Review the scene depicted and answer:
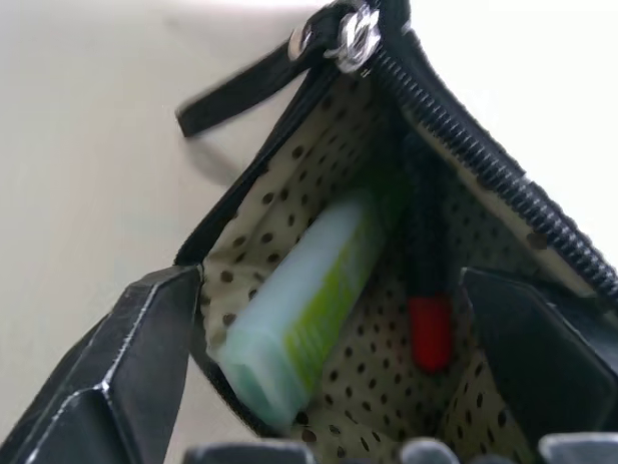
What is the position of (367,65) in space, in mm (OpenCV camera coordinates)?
(13, -36, 86)

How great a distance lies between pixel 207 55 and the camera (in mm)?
139

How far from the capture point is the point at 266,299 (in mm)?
90

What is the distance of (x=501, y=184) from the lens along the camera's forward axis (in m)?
0.073

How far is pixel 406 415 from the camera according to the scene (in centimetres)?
12.2

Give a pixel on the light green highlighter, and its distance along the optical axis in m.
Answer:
[300, 315], 0.091 m

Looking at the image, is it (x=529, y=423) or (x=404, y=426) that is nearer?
(x=529, y=423)

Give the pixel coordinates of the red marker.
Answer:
(429, 294)

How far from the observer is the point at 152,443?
0.214 ft

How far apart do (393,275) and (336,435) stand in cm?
5.3

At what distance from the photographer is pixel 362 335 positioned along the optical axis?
123 millimetres

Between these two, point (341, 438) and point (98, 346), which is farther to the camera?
point (341, 438)

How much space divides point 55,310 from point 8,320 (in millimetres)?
11

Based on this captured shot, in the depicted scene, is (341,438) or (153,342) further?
(341,438)

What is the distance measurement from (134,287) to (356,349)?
0.234 ft

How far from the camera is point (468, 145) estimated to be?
0.246 feet

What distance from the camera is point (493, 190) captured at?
7.5cm

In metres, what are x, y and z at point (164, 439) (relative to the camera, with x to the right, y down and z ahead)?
(-0.026, 0.037, 0.070)

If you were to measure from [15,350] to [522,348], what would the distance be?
0.121 metres
